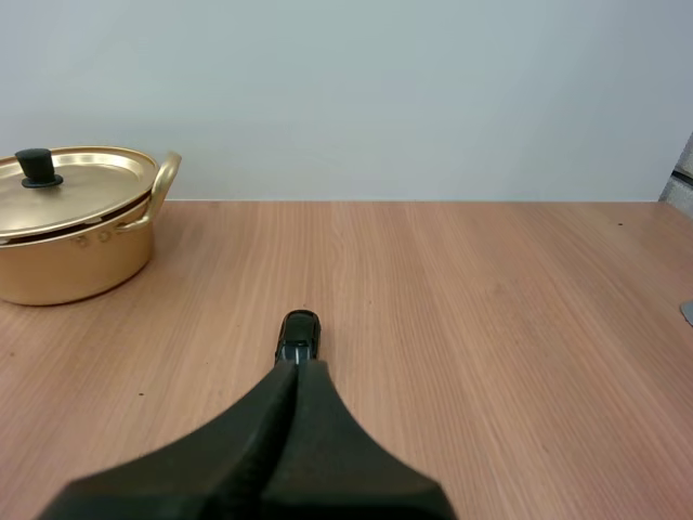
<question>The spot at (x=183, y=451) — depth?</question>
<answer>63 millimetres</answer>
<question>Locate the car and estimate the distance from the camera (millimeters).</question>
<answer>(x=300, y=333), 269 millimetres</answer>
